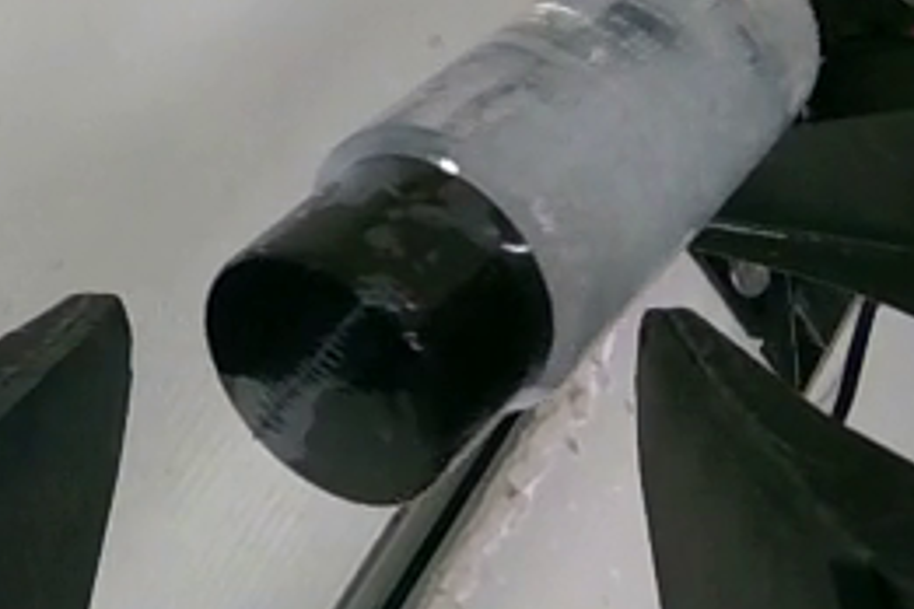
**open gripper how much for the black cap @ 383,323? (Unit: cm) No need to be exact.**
About 3 cm across.

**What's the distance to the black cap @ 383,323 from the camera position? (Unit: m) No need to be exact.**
Looks like 0.13 m.

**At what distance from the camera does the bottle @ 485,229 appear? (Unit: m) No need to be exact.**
Depth: 0.14 m.

